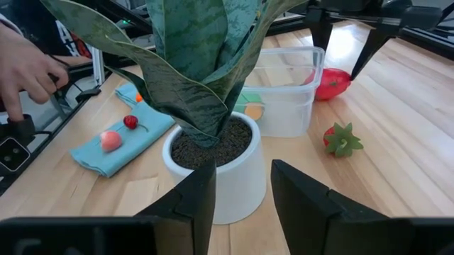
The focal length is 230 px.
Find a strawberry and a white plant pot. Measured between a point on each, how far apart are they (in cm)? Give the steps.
Strawberry: pixel (341, 142), depth ≈ 25.9 cm
White plant pot: pixel (242, 174), depth ≈ 19.6 cm
Difference in the image plane ≈ 11.9 cm
Depth difference = 25.9 - 19.6 = 6.3 cm
Distance = √(difference in the image plane² + depth difference²) = √(11.9² + 6.3²) = 13.5 cm
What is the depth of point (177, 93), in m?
0.150
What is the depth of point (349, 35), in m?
0.575
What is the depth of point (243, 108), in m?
0.297
